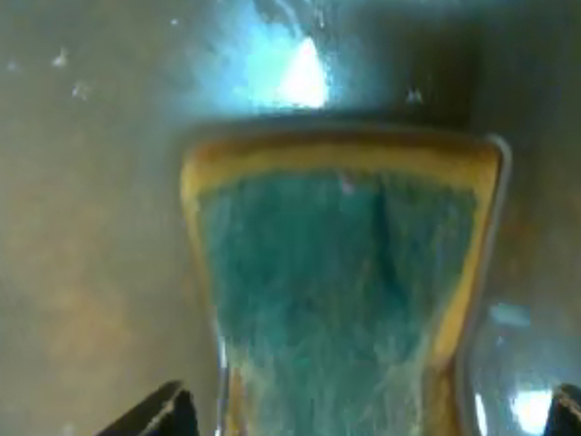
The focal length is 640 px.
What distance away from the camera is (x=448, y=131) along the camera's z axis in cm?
11.3

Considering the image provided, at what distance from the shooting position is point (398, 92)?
0.12 metres

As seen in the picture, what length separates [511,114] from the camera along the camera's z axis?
0.373ft

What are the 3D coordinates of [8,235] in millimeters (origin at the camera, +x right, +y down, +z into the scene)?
(-56, 3, 136)

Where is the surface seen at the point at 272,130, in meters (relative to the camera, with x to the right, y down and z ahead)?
(-0.003, -0.017, 0.120)

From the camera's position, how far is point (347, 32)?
0.376ft

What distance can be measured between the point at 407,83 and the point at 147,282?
0.07 m

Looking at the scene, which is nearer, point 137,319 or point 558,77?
point 558,77

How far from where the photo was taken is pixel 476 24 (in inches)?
4.34

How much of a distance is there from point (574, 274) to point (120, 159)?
9.2 centimetres

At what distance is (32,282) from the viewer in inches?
5.45

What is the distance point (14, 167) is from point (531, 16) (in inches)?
4.06

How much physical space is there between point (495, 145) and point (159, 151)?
2.54 inches

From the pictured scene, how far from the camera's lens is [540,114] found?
113mm

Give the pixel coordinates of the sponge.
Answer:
(343, 323)

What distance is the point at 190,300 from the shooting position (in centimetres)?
13.4

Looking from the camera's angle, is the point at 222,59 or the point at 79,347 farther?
the point at 79,347
